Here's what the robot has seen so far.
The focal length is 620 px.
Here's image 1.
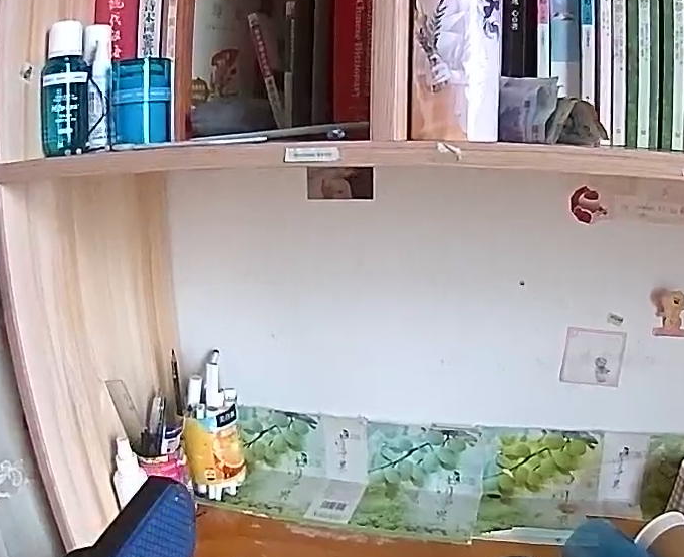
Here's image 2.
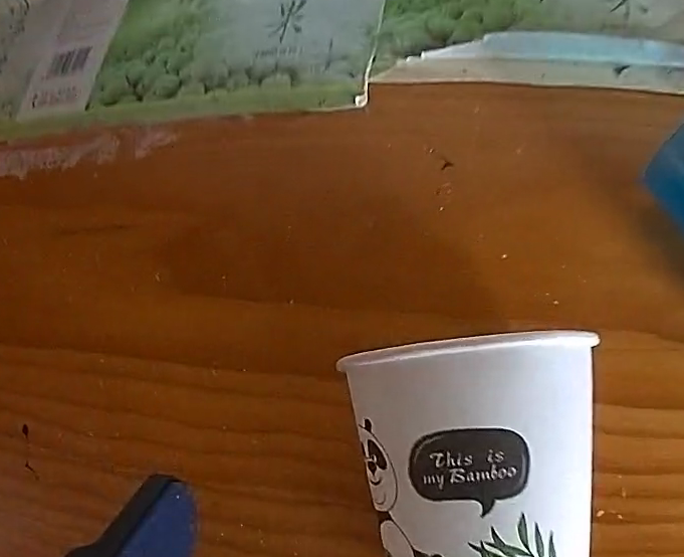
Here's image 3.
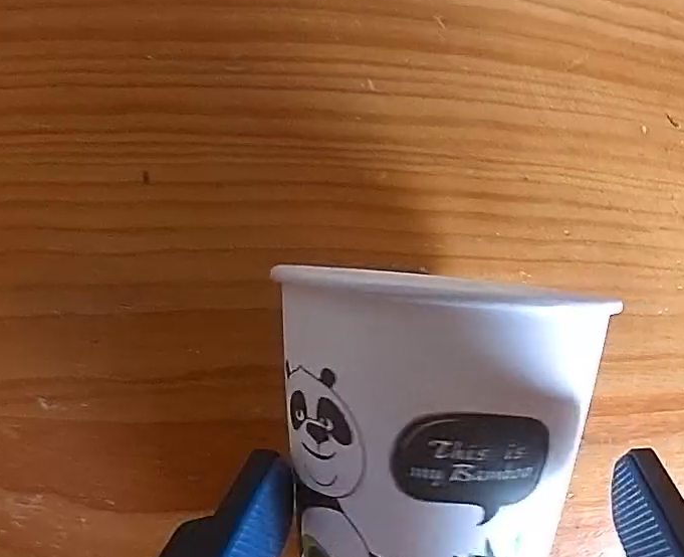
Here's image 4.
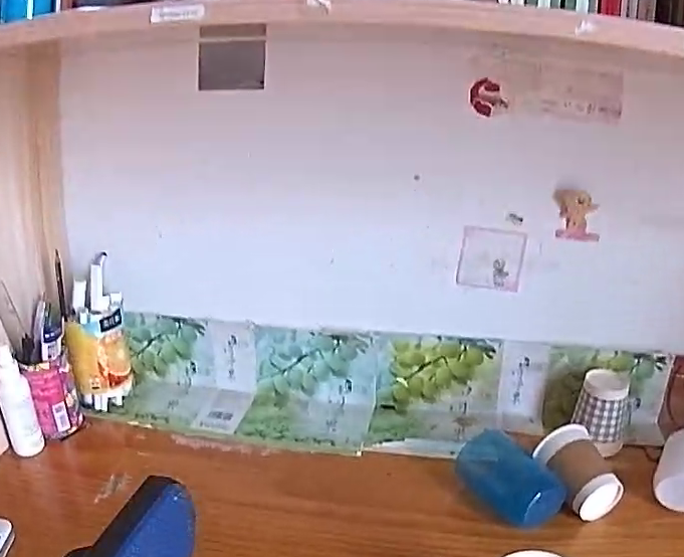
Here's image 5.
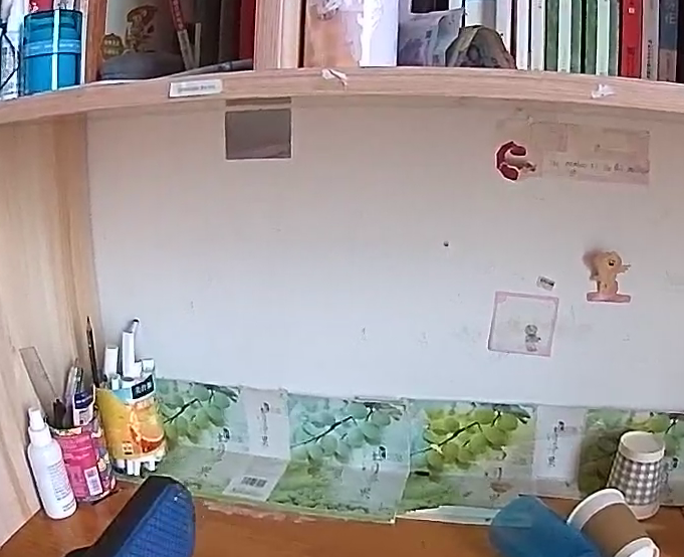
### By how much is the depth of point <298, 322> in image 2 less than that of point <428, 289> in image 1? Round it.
50 centimetres.

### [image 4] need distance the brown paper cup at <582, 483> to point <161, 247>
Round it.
56 centimetres.

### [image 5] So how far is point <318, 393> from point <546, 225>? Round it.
34 centimetres.

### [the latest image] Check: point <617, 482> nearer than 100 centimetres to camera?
Yes.

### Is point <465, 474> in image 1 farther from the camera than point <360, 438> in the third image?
Yes.

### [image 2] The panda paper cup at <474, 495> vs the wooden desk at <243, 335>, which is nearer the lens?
The panda paper cup.

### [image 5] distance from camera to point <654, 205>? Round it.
60 centimetres.

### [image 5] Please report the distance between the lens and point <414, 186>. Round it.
66 centimetres.

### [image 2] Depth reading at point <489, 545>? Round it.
13 centimetres.

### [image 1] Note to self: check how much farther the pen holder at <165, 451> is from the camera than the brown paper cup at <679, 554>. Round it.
18 centimetres.

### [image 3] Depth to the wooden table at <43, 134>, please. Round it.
15 centimetres.

